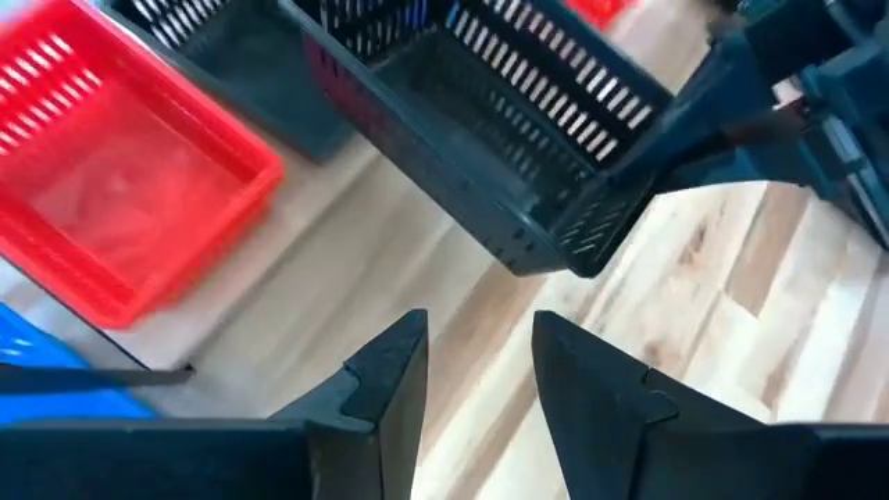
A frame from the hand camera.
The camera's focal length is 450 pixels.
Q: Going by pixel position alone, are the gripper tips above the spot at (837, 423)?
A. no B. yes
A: B
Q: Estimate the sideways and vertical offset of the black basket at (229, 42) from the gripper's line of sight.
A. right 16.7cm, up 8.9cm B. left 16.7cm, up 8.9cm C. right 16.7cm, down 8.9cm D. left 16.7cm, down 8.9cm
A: B
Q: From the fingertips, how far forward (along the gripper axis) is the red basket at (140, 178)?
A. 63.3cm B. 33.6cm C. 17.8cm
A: C
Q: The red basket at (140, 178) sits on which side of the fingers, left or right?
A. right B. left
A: B
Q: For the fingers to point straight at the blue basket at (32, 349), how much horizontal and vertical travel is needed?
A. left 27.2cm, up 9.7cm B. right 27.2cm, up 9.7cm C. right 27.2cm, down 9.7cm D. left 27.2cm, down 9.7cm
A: D
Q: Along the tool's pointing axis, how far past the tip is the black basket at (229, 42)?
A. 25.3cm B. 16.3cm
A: A
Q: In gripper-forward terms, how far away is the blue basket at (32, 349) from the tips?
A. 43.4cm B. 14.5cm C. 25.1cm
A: B
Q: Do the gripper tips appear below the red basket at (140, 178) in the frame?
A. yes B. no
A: A
